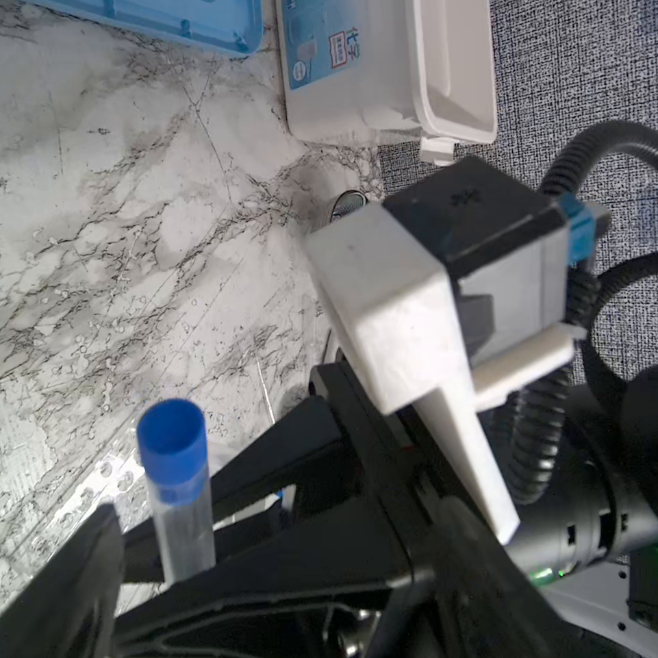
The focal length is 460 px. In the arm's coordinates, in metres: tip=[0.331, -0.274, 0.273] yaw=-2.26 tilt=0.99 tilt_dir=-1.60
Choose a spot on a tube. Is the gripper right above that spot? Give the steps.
Tube: at (183, 513)
Spot straight below the gripper: (195, 500)
Gap right in the picture ≈ -0.001 m
Gap up in the picture ≈ -0.003 m
Picture right, in the arm's axes = (cos(yaw), sin(yaw)) = (cos(-2.26), sin(-2.26)) = (-0.636, -0.772)
Picture up, in the arm's axes = (-sin(yaw), cos(yaw)) = (0.772, -0.636)
Move = gap right × picture right + gap up × picture up = -0.001 × (-0.636, -0.772) + (-0.003) × (0.772, -0.636) = (-0.002, 0.003) m
Goal = tip + move = (0.331, -0.274) + (-0.002, 0.003) = (0.329, -0.271) m
Distance to move = √((-0.002)² + 0.003²) = 0.004 m
Lined up (within 0.02 m)? 0.004 < 0.02, so yes
